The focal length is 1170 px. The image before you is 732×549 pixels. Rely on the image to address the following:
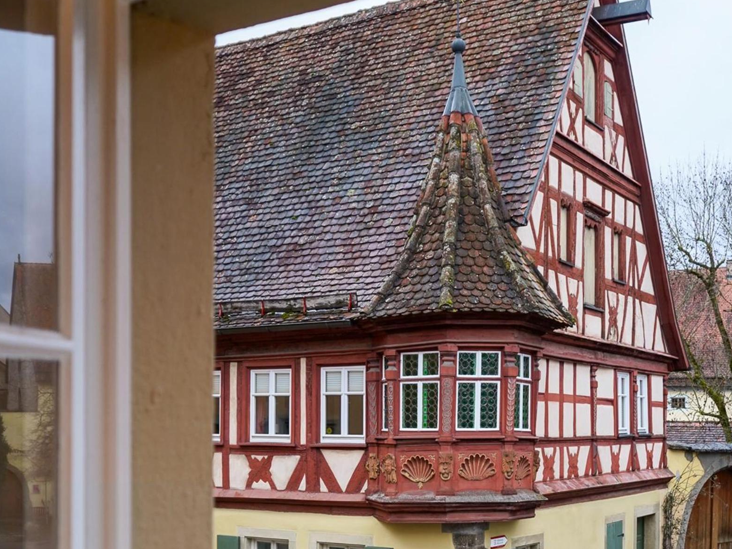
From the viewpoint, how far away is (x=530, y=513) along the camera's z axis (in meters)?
14.2

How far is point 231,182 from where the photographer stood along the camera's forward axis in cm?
1825

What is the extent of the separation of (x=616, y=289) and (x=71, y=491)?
17.2 m

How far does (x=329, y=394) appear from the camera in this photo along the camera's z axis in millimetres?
15137

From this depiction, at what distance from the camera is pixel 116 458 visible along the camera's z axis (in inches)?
59.8

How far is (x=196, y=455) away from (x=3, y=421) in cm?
29

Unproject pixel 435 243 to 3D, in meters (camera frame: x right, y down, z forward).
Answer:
(0.86, -0.39, 14.52)

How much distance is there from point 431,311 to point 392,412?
1.40 m

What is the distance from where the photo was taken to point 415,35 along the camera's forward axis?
18415 mm

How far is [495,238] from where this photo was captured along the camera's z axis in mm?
14395

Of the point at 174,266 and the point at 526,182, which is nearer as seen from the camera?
the point at 174,266

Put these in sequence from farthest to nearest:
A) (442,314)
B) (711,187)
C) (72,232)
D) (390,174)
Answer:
(711,187) > (390,174) > (442,314) > (72,232)

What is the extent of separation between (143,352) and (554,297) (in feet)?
44.3

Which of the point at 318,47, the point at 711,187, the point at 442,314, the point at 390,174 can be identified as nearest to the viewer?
the point at 442,314

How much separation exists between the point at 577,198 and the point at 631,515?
542 cm

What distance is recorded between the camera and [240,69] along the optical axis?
20.5 meters

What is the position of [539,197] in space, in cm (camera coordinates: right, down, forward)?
(232, -103, 1560)

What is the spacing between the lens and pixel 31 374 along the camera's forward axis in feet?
4.97

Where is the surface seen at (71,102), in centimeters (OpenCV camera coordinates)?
(-37, -22, 150)

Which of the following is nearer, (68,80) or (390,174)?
(68,80)

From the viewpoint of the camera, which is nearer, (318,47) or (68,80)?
(68,80)

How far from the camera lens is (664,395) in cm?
2054

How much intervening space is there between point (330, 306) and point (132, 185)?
13335 mm
